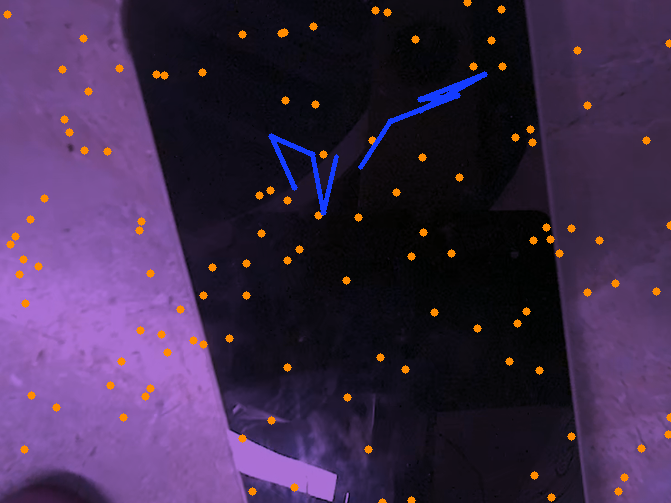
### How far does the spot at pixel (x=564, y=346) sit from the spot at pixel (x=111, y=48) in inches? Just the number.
4.0

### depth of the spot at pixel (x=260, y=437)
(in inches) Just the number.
5.2

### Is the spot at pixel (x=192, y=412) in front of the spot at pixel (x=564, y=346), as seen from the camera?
nope

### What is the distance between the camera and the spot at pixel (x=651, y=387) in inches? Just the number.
4.9

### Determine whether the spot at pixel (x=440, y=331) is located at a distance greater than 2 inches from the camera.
yep

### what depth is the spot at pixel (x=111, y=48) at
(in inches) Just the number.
4.7

